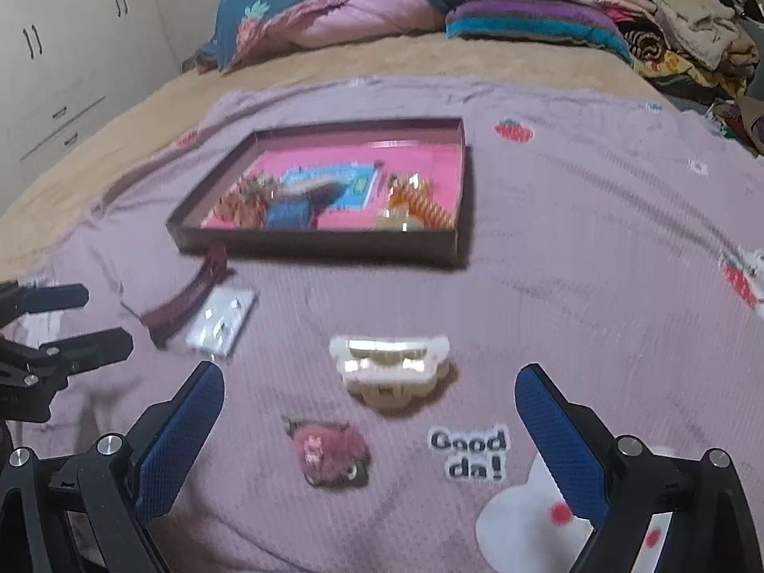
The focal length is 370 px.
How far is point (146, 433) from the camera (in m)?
0.072
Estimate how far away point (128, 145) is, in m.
0.818
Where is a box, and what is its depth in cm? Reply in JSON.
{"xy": [410, 146], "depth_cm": 46.5}
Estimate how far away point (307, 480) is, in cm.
19.0
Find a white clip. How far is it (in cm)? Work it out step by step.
Pixel: (387, 371)
Edge pixels: (389, 338), (389, 411)
Size in the image = 411 − 338 = 73 px
Actual size ≈ 4.6 cm
Depth = focal length × actual size / size in the image = 370 × 4.6 / 73 = 23.3 cm
